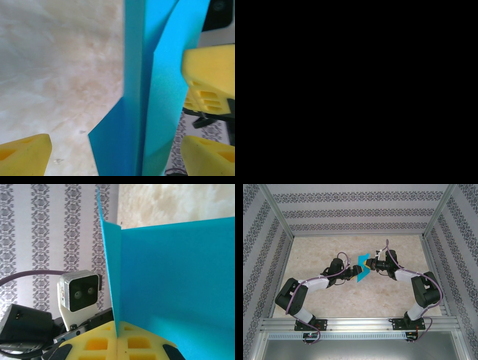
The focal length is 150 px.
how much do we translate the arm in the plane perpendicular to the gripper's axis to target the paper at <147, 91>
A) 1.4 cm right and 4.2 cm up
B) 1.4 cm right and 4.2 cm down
A)
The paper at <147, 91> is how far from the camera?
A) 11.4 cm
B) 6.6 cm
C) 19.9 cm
B)
